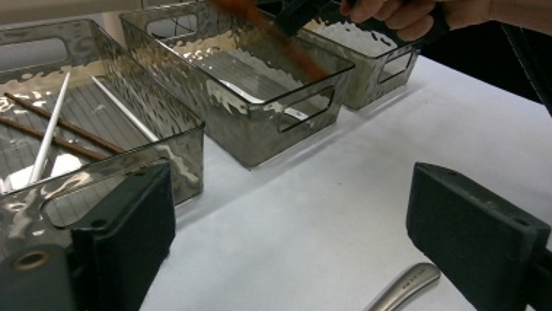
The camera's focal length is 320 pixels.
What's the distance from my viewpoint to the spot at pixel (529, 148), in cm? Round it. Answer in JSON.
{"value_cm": 41}
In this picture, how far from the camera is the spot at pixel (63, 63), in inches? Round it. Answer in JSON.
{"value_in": 15}
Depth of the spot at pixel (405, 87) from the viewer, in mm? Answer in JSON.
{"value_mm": 495}
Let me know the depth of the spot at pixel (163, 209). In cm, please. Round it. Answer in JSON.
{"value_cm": 9}
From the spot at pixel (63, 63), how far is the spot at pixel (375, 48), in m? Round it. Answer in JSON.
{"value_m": 0.45}
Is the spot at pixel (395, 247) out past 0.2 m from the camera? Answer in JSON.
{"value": true}
